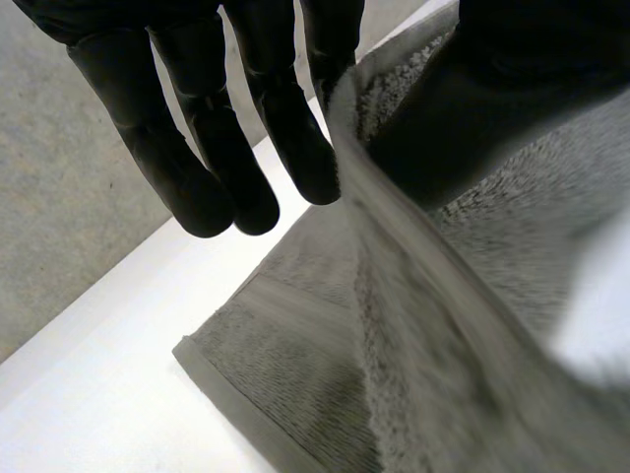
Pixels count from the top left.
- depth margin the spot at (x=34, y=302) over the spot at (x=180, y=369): 10 inches
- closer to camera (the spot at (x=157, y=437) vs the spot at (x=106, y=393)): The spot at (x=157, y=437)
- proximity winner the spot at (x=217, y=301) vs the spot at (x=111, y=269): The spot at (x=217, y=301)
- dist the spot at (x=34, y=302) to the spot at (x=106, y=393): 13 inches
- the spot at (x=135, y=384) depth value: 13 inches
